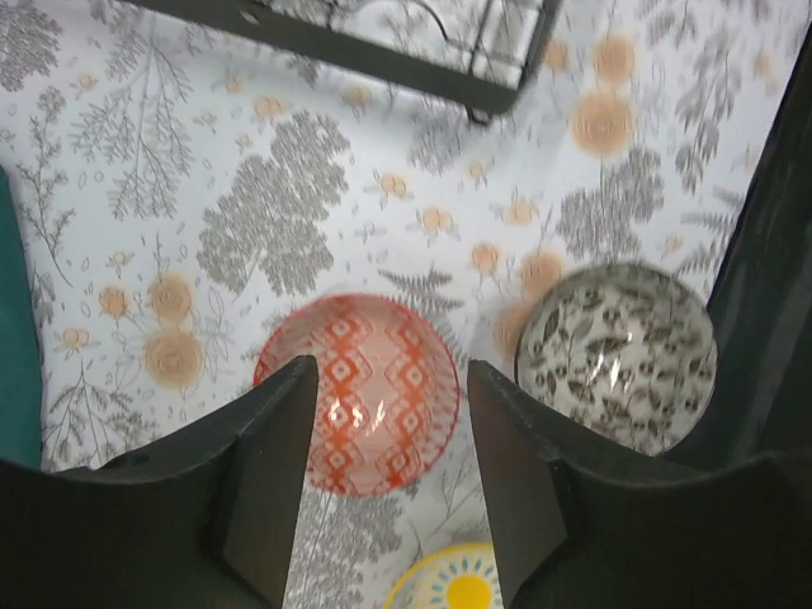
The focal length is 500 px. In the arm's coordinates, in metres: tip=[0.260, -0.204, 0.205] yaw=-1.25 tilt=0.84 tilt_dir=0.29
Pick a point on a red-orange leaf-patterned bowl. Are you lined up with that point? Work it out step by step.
Red-orange leaf-patterned bowl: at (387, 409)
Spot straight below the gripper: (386, 328)
Gap right in the picture ≈ 0.001 m
Gap up in the picture ≈ -0.054 m
Picture right, in the arm's axes = (cos(yaw), sin(yaw)) = (cos(-1.25), sin(-1.25)) = (0.315, -0.949)
Picture up, in the arm's axes = (-sin(yaw), cos(yaw)) = (0.949, 0.315)
Move = gap right · picture right + gap up · picture up = 0.001 · (0.315, -0.949) + (-0.054) · (0.949, 0.315) = (-0.051, -0.018) m
New position = tip + move = (0.260, -0.204) + (-0.051, -0.018) = (0.209, -0.222) m
Distance to move = √((-0.051)² + (-0.018)²) = 0.054 m
Lined up (within 0.02 m)? 0.054 ≥ 0.02, so no
